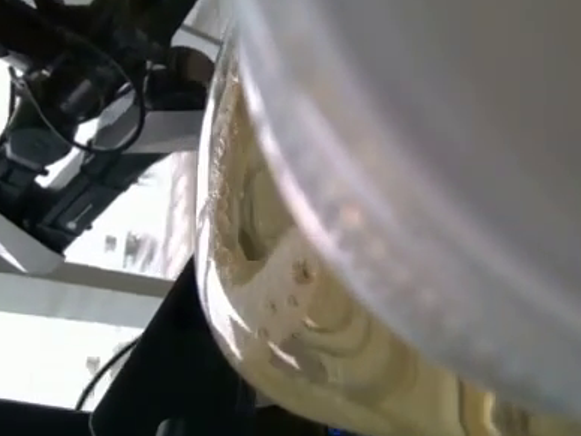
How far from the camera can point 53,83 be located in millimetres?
552

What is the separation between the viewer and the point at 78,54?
534mm

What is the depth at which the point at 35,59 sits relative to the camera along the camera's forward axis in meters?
0.533

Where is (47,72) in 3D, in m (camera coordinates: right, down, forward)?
(-0.255, -0.154, 0.546)

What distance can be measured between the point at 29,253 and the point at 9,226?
0.143ft

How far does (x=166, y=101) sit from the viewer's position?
57.8 centimetres

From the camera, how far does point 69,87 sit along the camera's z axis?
1.816ft

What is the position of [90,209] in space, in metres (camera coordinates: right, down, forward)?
(-0.262, -0.013, 0.686)

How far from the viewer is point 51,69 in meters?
0.544

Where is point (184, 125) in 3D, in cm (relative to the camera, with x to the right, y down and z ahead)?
(-12.3, -11.1, 59.7)

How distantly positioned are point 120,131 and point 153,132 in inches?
1.44

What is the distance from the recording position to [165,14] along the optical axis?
19.95 inches

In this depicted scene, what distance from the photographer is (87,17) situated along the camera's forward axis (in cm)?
52.0

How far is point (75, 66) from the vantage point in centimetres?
54.2
